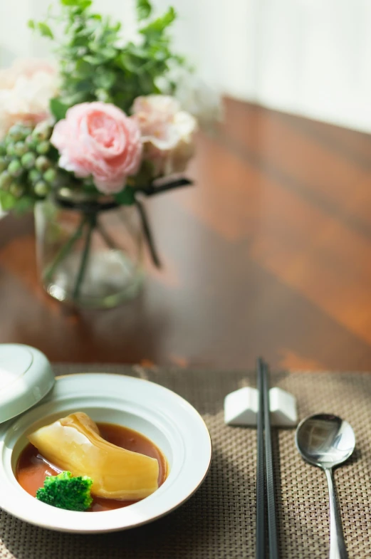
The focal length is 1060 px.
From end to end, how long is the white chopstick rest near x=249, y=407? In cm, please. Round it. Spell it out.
Six centimetres
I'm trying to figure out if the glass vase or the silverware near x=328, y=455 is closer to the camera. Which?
The silverware
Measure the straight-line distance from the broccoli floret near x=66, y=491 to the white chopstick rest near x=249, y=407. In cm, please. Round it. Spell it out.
Eighteen centimetres
